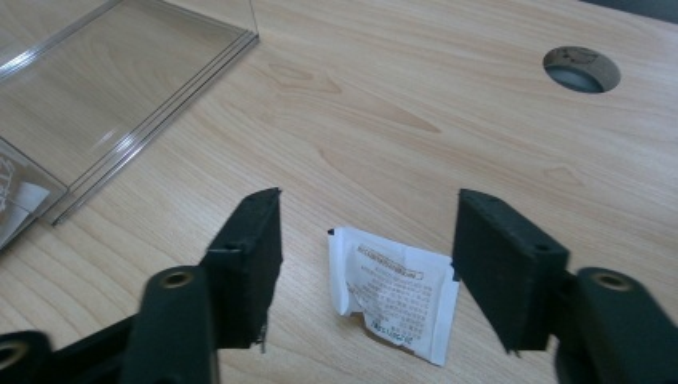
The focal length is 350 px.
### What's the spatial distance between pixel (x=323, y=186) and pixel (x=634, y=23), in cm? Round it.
About 27cm.

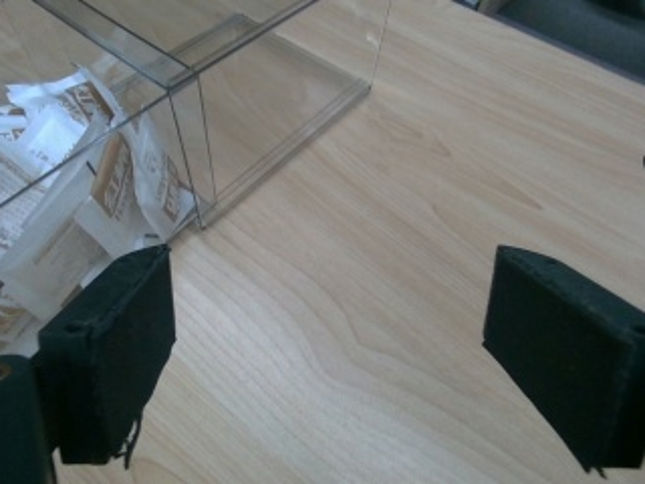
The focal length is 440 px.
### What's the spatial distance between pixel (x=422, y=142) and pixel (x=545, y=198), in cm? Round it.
About 9cm.

